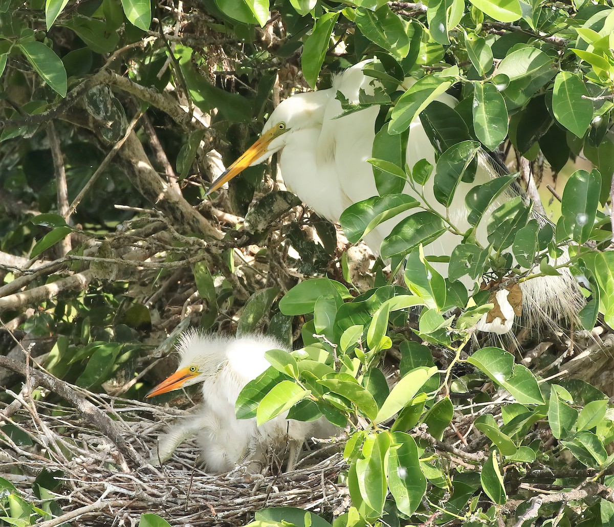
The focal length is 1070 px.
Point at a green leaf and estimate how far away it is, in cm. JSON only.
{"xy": [372, 214], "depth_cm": 107.6}
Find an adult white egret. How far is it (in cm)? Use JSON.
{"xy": [352, 180], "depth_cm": 152.9}
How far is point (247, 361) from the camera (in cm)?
144.9
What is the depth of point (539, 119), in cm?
126.1
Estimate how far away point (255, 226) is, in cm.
153.2
